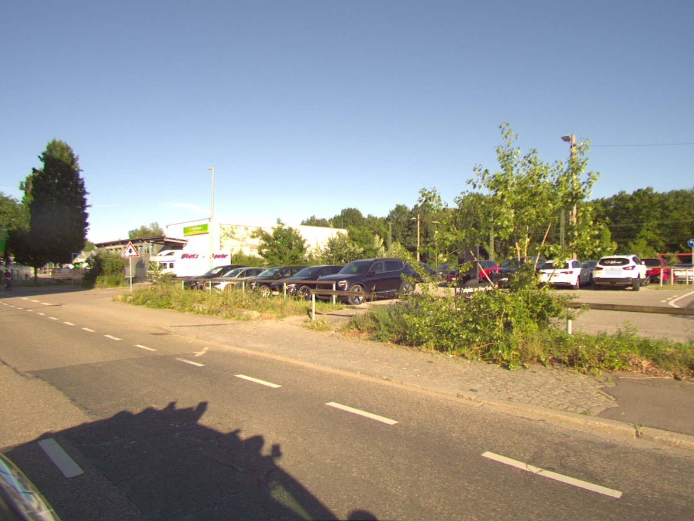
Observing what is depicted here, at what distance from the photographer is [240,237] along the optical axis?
59.6 metres

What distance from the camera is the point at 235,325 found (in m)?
12.8

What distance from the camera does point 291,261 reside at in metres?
36.9

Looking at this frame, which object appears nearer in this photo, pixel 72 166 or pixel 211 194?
pixel 211 194

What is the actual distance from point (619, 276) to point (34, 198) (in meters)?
51.0

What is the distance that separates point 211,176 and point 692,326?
1129 inches

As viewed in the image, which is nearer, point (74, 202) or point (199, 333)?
point (199, 333)

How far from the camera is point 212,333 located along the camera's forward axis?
1197 centimetres

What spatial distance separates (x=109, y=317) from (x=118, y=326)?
332cm

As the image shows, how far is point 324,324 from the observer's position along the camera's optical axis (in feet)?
39.7

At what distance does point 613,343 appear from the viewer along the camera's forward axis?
22.8 feet

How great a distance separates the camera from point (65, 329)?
542 inches

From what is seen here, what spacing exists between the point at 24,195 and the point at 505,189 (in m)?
63.5

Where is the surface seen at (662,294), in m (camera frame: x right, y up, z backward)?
(12.41, -1.31, -16.84)

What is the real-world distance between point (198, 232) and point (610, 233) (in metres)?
58.3

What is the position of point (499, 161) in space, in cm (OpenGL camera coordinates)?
(264, 166, -745)

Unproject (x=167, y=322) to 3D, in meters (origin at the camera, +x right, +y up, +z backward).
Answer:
(-6.04, -2.03, -14.68)

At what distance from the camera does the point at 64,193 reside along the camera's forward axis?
45004 millimetres

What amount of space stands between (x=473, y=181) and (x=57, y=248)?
48328 mm

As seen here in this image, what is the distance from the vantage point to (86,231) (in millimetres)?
47528

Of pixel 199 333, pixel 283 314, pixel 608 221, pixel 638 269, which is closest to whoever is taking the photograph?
pixel 608 221

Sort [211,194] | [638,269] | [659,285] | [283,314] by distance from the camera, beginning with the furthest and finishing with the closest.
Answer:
1. [211,194]
2. [659,285]
3. [638,269]
4. [283,314]

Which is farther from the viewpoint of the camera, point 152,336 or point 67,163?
point 67,163
